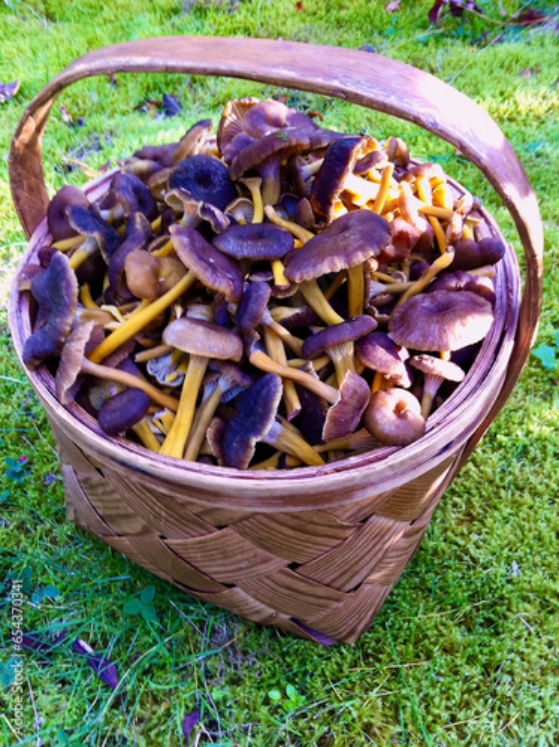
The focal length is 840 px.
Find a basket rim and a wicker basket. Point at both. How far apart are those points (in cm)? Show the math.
Basket rim: at (308, 474), depth ~ 40.5 cm
Wicker basket: at (296, 513), depth ~ 41.9 cm
Difference in the image plane ~ 2.2 cm
Depth difference = 41.9 - 40.5 = 1.4 cm
Straight-line distance = sqrt(difference in the image plane**2 + depth difference**2) = sqrt(2.2**2 + 1.4**2) = 2.6 cm
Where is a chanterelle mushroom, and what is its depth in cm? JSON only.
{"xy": [198, 363], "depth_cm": 44.5}
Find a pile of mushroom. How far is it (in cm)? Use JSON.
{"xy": [262, 292], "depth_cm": 43.5}
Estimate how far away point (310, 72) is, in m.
0.394
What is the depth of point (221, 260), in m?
0.446
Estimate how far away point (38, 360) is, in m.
0.445
